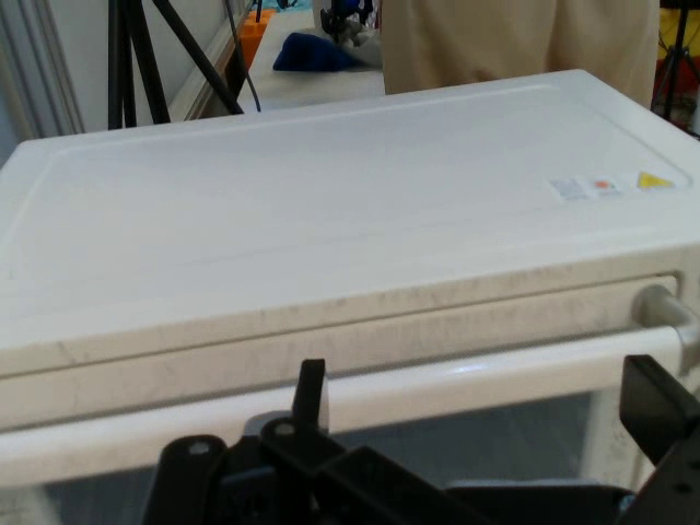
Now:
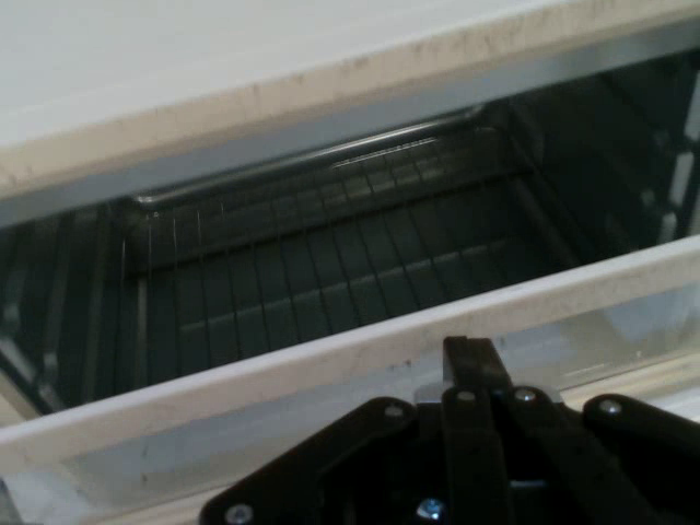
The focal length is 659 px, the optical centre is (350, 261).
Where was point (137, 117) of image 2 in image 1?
[174, 327]
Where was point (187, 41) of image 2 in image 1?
[218, 267]
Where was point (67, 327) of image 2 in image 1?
hidden
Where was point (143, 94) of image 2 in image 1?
[181, 309]
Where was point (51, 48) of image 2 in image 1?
[116, 258]
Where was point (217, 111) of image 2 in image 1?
[232, 326]
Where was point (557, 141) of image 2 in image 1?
hidden
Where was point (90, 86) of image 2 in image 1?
[142, 297]
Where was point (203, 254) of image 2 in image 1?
hidden
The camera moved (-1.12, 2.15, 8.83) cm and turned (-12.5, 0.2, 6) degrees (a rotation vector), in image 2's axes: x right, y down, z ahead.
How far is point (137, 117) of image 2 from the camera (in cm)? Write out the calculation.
In image 1: (174, 327)
Lens distortion: small
Without the rotation = (174, 327) rotated by (12.5, -0.2, -6) degrees = (172, 201)
Disparity in y = 201 − 117 = 84 px
Pixels from centre = 201 − 261 = -60 px
Depth = (focal length × move down − pixels from centre × move ahead) / disparity = (659 × 2.15 − (-60) × 8.83) / 84 = (1416.85 − (-529.8)) / 84 = 1946.65 / 84 = 23.2 cm
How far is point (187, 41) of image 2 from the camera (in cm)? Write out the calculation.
In image 1: (218, 267)
Lens distortion: small
Without the rotation = (218, 267) rotated by (12.5, -0.2, -6) degrees = (207, 136)
Disparity in y = 136 − 41 = 95 px
Pixels from centre = 136 − 261 = -125 px
Depth = (focal length × move down − pixels from centre × move ahead) / disparity = (659 × 2.15 − (-125) × 8.83) / 95 = (1416.85 − (-1103.75)) / 95 = 2520.6 / 95 = 26.5 cm
